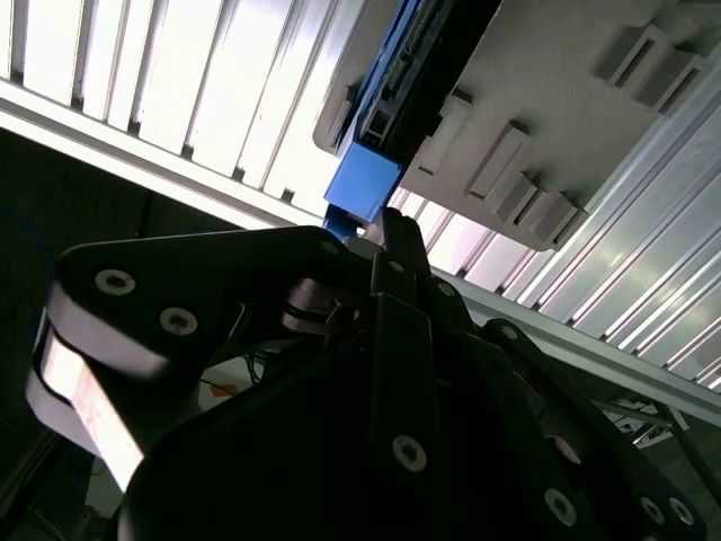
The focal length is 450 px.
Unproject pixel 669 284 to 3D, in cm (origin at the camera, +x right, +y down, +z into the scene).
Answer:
(26.7, 1.4, 37.9)

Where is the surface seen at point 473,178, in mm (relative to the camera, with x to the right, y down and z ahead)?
(83, -65, 323)

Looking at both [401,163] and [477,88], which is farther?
[477,88]

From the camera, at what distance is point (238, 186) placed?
0.343 metres

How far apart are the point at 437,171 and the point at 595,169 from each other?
0.378 ft

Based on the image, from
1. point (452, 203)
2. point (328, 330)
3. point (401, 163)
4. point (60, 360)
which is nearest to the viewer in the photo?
point (60, 360)

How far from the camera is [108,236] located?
4.298 feet

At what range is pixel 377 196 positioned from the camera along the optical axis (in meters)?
0.174

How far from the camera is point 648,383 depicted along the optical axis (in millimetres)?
444

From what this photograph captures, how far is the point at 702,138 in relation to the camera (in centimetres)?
31.3

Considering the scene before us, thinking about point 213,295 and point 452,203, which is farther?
point 452,203

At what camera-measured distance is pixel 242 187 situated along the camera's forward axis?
13.50 inches

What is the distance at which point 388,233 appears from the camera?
0.481 feet

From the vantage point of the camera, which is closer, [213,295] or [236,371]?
[213,295]

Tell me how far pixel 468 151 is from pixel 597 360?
257mm

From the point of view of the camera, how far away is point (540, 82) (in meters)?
0.290

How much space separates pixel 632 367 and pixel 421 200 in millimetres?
281

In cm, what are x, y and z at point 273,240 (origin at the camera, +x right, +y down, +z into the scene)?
(-2.1, -0.7, 10.9)

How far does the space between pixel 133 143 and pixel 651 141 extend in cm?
37.5

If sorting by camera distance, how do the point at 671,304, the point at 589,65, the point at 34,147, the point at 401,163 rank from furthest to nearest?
the point at 34,147, the point at 671,304, the point at 589,65, the point at 401,163

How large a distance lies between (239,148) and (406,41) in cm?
20.5

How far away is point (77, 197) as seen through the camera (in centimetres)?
124.9

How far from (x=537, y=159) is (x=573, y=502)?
29.0cm
